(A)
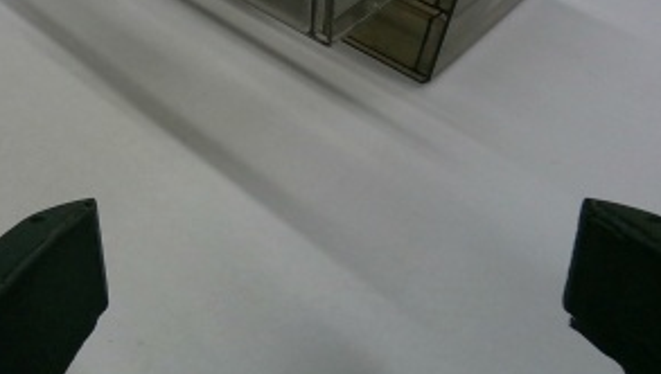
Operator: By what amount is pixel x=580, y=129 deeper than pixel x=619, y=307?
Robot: 149 millimetres.
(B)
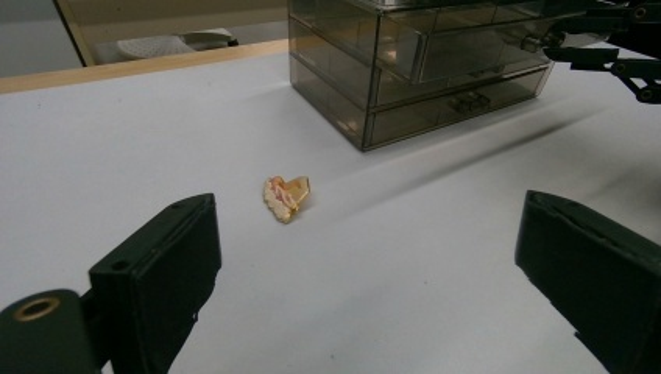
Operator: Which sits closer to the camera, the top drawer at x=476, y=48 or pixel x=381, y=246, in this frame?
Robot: Pixel x=381, y=246.
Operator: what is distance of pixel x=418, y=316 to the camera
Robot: 173 millimetres.
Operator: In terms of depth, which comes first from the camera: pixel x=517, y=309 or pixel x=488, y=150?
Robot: Pixel x=517, y=309.
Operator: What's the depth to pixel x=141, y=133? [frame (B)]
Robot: 277 millimetres.
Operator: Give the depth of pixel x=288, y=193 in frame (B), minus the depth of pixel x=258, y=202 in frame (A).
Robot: 39 millimetres.
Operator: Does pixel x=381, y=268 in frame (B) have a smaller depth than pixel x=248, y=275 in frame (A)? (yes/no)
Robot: No.
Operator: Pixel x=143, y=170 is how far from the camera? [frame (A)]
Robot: 187 millimetres.
